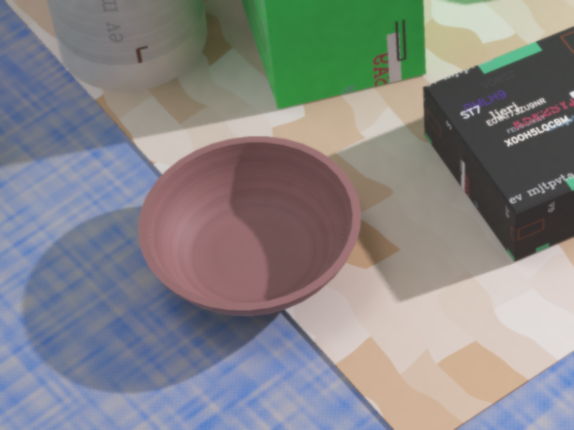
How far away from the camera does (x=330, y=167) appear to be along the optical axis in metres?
0.703

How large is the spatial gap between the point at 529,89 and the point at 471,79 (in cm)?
2.2

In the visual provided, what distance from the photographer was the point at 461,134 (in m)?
0.702

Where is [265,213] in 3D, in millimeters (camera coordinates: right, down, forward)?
(-8, -1, 717)

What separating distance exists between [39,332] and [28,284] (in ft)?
0.073

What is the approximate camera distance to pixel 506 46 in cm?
76.6

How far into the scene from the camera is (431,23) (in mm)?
778

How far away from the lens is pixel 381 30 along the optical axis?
735 mm

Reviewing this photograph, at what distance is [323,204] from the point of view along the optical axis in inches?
27.89

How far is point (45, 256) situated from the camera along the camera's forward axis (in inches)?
28.31

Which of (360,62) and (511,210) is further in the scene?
(360,62)

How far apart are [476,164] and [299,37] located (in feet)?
0.280

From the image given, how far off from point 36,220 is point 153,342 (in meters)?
0.075

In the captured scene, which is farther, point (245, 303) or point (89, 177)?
point (89, 177)

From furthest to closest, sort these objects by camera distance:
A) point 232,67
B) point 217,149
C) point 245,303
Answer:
point 232,67 → point 217,149 → point 245,303

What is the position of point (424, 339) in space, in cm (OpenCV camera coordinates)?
(4.8, 4.3, 68.1)

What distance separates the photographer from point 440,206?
71.8cm
